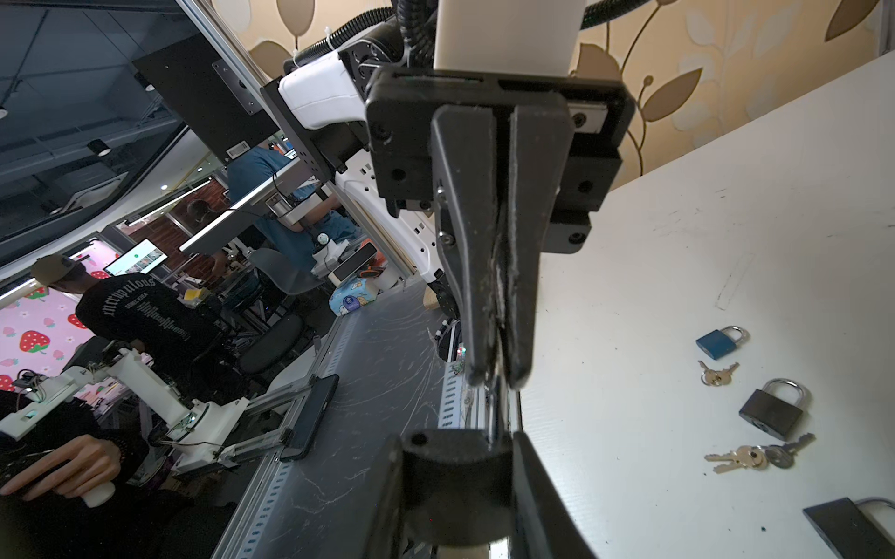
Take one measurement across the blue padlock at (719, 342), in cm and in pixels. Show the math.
Real size: about 4.8 cm
Opposite edges: (704, 351), (744, 330)
Size in pixels = sqrt((744 - 704)^2 + (351 - 330)^2) = 45 px
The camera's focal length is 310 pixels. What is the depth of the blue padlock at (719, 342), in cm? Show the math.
Distance from the camera = focal length * real size / size in pixels = 310 * 4.8 / 45 = 33.1 cm
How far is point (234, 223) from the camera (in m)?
0.805
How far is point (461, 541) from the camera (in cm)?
9.0
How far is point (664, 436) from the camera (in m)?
0.308
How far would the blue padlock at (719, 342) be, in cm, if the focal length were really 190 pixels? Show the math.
Distance from the camera = focal length * real size / size in pixels = 190 * 4.8 / 45 = 20.3 cm
